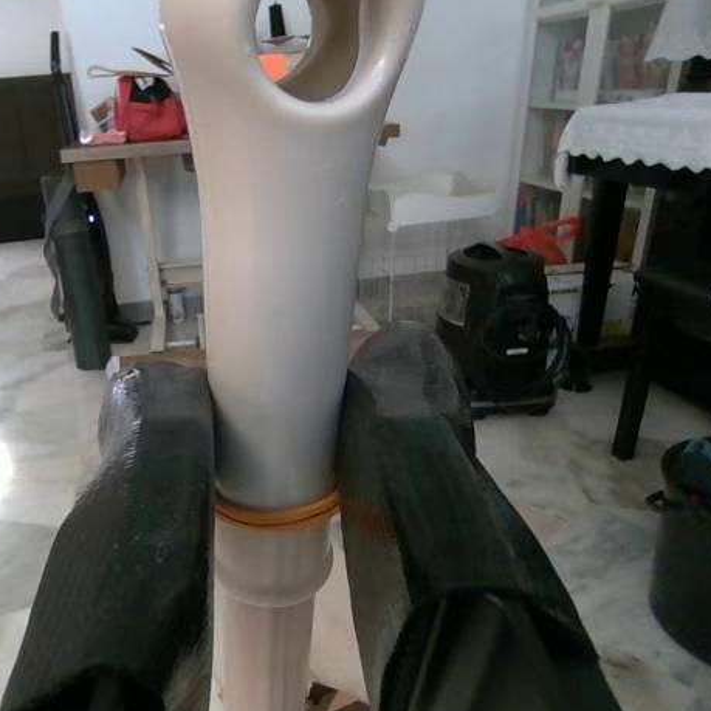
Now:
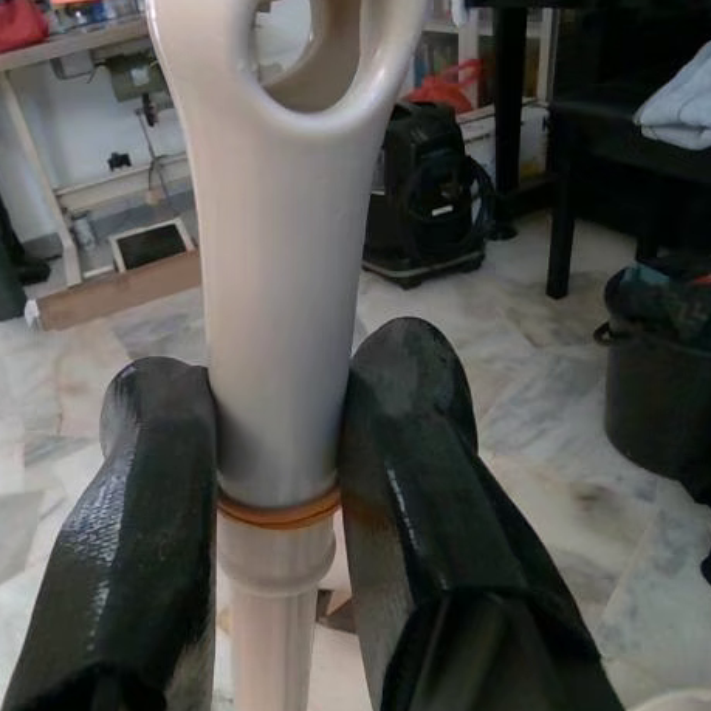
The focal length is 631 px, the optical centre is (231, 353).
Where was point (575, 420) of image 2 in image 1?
[619, 583]
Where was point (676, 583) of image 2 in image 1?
out of view
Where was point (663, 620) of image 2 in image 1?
out of view
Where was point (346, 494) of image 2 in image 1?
on the gripper
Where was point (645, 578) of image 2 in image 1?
out of view
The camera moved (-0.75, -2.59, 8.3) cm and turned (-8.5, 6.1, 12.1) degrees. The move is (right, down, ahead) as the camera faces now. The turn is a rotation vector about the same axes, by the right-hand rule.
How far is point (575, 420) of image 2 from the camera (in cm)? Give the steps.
Match in image 1: (619, 583)
Lens distortion: small
Corrected for the turn = (619, 583) rotated by (8.5, -6.1, -12.1) degrees = (548, 401)
Disparity in x = 548 - 575 = -27 px
Pixels from centre = 548 - 231 = 317 px
Depth = (focal length * move right - pixels from centre * move ahead) / disparity = (631 * (-0.75) - 317 * 8.3) / (-27) = (-473.25 - 2631.1) / (-27) = -3104.35 / (-27) = 115.0 cm
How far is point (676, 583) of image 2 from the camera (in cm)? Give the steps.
Match in image 1: out of view, so can't triangulate
Estimated depth ~ 87.0 cm
